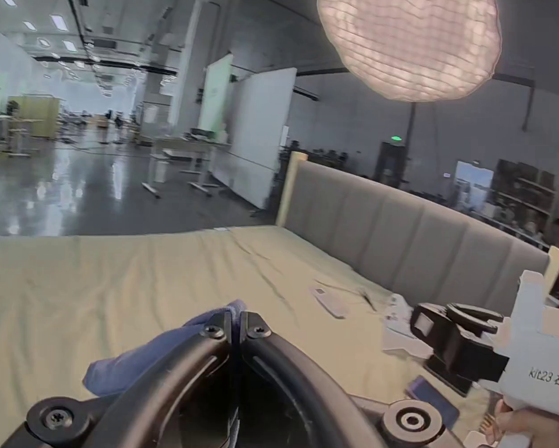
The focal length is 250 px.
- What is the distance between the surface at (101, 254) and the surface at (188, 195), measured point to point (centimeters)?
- ~261.3 centimeters
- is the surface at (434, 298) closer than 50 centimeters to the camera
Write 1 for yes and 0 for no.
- 0
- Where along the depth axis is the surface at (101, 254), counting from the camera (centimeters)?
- I'd estimate 65.9 centimeters.
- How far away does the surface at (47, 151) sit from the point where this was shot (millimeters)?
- Its depth is about 3629 millimeters.
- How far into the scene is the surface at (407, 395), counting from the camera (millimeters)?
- Maybe 452 millimeters.
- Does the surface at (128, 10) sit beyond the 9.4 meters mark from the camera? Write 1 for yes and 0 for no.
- 0
